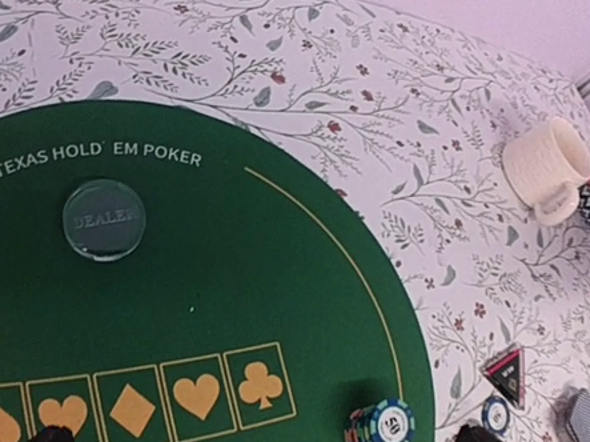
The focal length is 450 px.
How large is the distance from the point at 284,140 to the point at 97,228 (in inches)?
7.32

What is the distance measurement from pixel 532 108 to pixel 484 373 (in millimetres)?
464

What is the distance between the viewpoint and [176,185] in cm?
34.0

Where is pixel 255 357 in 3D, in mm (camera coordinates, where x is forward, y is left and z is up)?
(310, 28, -96)

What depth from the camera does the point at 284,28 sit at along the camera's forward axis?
0.47 m

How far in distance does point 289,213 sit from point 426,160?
7.52 inches

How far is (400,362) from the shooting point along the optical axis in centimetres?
35.8

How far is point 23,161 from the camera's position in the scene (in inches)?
11.54

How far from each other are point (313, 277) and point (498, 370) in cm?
21.2

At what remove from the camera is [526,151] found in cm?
50.3

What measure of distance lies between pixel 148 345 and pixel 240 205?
0.432 feet

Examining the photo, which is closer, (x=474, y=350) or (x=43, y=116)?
(x=43, y=116)

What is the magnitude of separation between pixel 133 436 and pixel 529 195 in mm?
499

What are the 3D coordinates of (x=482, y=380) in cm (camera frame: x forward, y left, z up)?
(39.0, -18.0, -14.9)

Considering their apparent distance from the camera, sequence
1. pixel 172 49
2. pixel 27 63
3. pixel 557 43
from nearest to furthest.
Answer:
pixel 27 63 < pixel 172 49 < pixel 557 43

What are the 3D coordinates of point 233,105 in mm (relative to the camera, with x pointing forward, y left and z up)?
(398, 55, 104)

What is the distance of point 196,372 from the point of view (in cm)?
28.9

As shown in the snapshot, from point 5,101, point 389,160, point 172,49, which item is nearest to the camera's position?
point 5,101

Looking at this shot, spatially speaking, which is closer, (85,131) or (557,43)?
(85,131)

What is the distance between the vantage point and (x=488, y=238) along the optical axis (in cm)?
47.0

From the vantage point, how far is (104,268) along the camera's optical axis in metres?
0.29

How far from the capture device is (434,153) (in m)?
0.49

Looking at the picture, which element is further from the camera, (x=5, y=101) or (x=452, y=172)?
(x=452, y=172)
